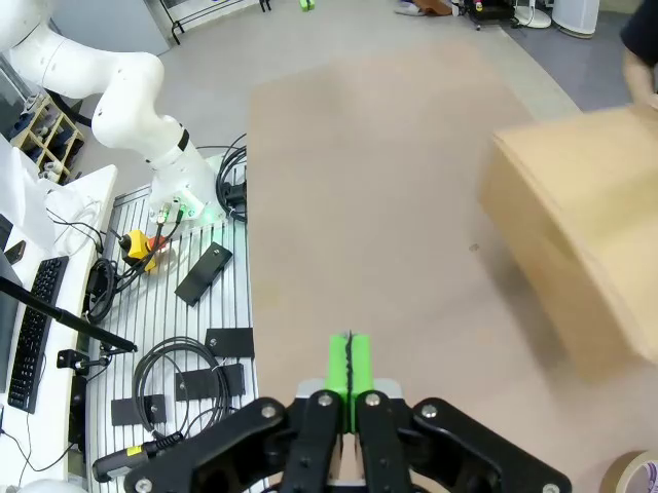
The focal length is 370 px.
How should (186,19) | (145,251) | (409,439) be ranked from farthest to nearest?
(186,19), (145,251), (409,439)

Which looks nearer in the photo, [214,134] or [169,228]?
[169,228]

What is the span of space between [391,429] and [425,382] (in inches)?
15.50

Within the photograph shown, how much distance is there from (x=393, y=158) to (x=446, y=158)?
0.320ft

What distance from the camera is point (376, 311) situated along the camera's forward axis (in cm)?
51.4

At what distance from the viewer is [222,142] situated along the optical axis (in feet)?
6.824

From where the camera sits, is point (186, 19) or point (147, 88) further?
point (186, 19)

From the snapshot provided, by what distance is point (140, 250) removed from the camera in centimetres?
77.9

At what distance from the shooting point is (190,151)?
77.5cm

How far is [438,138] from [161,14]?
12.472ft

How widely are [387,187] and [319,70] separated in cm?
43.6

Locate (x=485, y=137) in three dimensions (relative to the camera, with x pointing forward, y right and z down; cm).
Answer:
(62.9, 29.6, -22.5)

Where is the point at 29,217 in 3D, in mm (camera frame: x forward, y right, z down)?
(672, -726, -93)

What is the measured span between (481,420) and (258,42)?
3.141 m

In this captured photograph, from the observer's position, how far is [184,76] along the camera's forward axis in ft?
8.809

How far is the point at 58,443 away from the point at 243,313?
554mm

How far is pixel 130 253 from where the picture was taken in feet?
2.528

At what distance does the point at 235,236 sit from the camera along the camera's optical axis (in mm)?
828

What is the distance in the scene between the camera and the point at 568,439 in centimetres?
36.5

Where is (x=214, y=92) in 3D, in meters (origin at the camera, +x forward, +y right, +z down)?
(2.406, -0.838, -1.186)

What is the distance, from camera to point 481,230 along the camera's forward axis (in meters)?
0.537

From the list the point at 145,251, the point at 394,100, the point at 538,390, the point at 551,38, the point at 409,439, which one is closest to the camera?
the point at 409,439

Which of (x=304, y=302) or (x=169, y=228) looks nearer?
(x=304, y=302)
